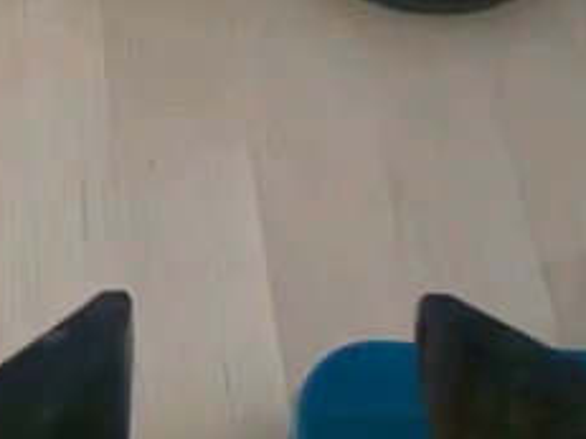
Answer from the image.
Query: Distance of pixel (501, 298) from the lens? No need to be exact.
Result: approximately 282 millimeters
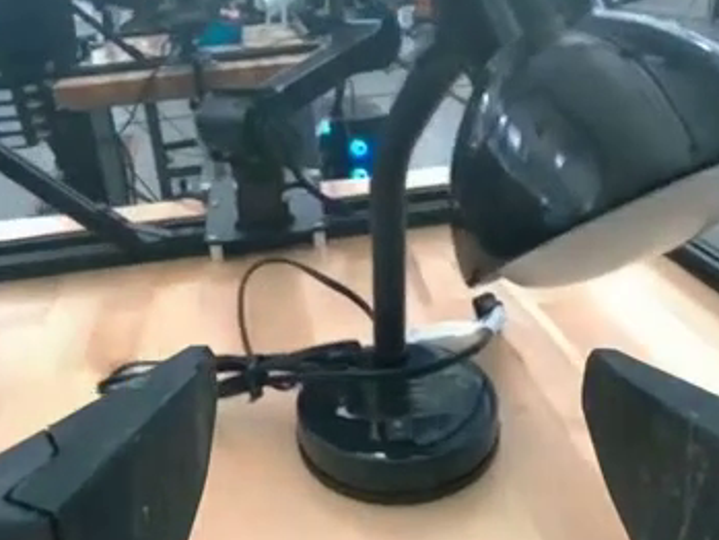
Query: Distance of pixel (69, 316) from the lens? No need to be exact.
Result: approximately 598 millimeters
